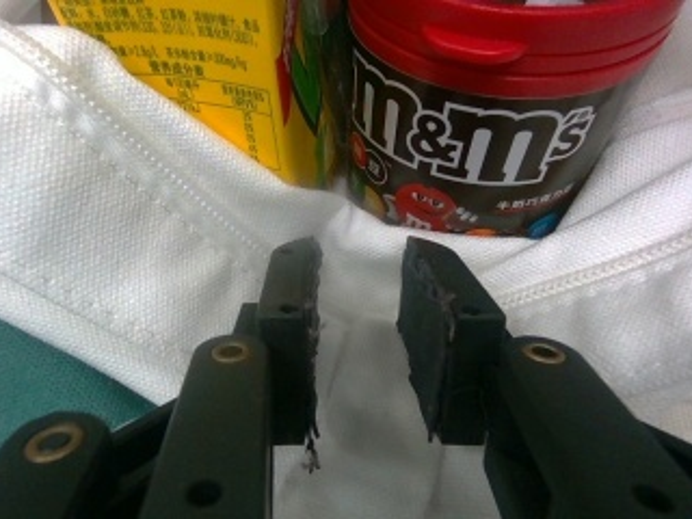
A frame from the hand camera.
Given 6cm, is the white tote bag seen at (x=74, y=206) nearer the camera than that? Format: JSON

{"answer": false}

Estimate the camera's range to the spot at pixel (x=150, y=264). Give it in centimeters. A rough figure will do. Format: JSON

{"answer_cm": 9}

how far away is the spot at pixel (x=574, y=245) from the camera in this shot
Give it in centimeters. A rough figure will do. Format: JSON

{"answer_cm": 11}

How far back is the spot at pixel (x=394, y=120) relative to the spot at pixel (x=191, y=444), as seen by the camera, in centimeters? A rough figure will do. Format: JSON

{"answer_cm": 5}

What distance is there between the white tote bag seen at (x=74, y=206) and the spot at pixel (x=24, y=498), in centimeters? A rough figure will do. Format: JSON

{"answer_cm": 5}

